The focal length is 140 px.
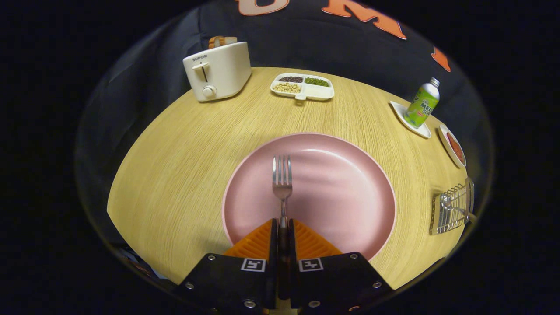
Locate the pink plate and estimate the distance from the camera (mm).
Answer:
(341, 183), 179 mm

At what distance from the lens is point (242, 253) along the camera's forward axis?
0.254 feet

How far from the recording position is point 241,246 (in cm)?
8.7

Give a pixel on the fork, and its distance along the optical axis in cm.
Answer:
(282, 183), 17.2 cm

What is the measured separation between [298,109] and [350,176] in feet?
0.62

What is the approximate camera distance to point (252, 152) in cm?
16.8

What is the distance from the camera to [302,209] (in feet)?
0.53

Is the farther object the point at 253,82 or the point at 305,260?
the point at 253,82

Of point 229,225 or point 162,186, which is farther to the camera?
point 162,186

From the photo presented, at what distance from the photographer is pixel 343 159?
7.77 inches

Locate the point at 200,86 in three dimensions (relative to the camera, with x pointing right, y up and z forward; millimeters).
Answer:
(-199, 211, 252)

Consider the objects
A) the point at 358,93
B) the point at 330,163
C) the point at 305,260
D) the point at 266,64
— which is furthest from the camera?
the point at 266,64

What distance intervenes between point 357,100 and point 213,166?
1.255 ft

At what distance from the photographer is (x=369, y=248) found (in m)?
0.12

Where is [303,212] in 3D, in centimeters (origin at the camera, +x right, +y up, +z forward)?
(2.4, -6.7, 16.0)

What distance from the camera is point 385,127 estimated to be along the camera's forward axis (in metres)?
0.26

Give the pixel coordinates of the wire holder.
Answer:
[450, 209]

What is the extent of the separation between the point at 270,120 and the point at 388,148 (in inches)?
9.43

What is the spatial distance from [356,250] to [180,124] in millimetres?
417

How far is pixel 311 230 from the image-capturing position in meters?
0.11
